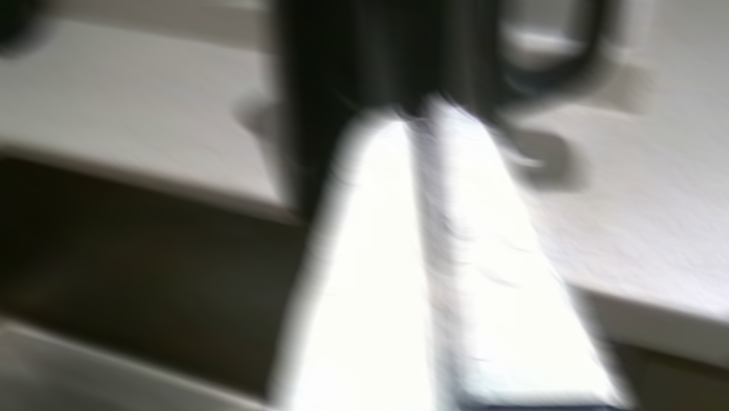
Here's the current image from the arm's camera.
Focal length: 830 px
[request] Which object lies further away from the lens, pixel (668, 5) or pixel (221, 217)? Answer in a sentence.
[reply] Ranking pixel (668, 5) and pixel (221, 217) by depth, the farther comes out as pixel (668, 5).
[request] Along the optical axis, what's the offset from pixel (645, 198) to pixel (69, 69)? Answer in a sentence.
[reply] Pixel (69, 69) is more remote from the camera than pixel (645, 198) by 12.1 centimetres.
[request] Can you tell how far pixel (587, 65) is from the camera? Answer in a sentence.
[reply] The distance from the camera to pixel (587, 65) is 45.3 centimetres.
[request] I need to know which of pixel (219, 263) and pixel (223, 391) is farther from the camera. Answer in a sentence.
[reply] Given pixel (219, 263) and pixel (223, 391), the farther one from the lens is pixel (223, 391).
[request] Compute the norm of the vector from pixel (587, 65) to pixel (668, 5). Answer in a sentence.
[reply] The actual distance between pixel (587, 65) and pixel (668, 5) is close to 29.6 centimetres.
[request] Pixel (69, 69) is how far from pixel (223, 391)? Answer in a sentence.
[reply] The distance from pixel (223, 391) to pixel (69, 69) is 28.9 centimetres.
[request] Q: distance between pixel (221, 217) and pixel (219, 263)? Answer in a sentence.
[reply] Measured in 3D, the distance from pixel (221, 217) to pixel (219, 263) is 4.5 centimetres.
